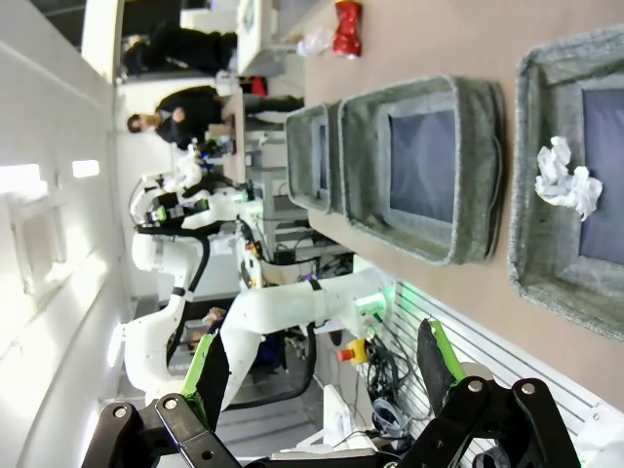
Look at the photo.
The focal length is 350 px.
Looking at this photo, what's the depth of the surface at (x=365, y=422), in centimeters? 295.7
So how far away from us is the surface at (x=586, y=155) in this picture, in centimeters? 25.2
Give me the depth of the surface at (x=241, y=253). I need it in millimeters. 2880
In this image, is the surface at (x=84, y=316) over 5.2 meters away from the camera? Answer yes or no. No.
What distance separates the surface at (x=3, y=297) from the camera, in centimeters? 190.4
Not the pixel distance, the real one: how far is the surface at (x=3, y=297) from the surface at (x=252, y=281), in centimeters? 195.9
